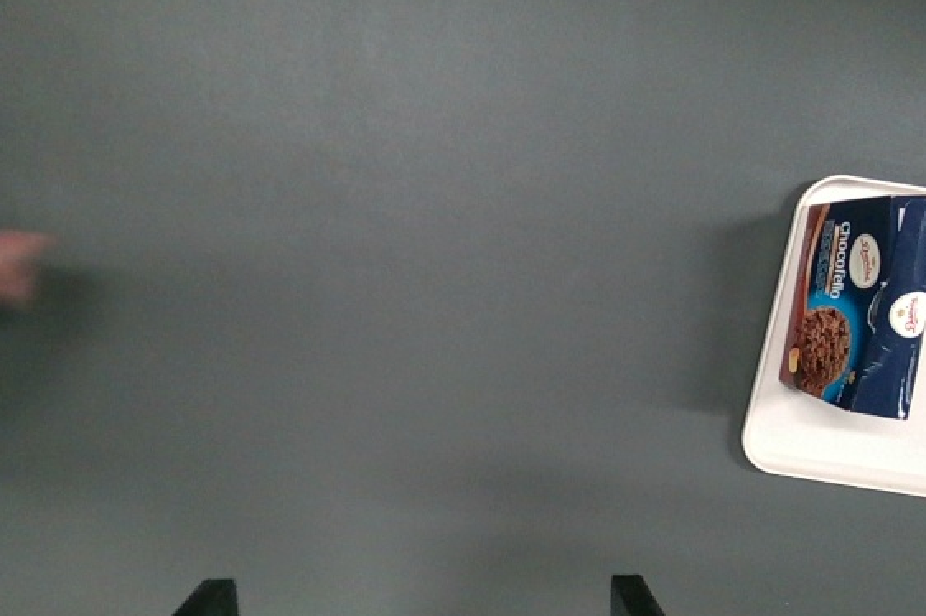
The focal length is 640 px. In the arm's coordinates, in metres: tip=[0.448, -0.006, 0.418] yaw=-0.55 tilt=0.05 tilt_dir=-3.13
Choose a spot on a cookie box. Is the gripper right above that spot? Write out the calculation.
Cookie box: at (864, 308)
Going straight down, the gripper lands at: (469, 346)
Gap right in the picture ≈ 0.270 m
Gap up in the picture ≈ 0.039 m
Picture right, in the arm's axes = (cos(yaw), sin(yaw)) = (cos(-0.55), sin(-0.55)) = (0.853, -0.523)
Picture up, in the arm's axes = (-sin(yaw), cos(yaw)) = (0.523, 0.853)
Move = gap right × picture right + gap up × picture up = 0.270 × (0.853, -0.523) + 0.039 × (0.523, 0.853) = (0.251, -0.108) m
Target = tip + move = (0.448, -0.006) + (0.251, -0.108) = (0.699, -0.114) m
Length of the move = √(0.251² + (-0.108)²) = 0.273 m
Lined up (within 0.02 m)? 0.273 ≥ 0.02, so no
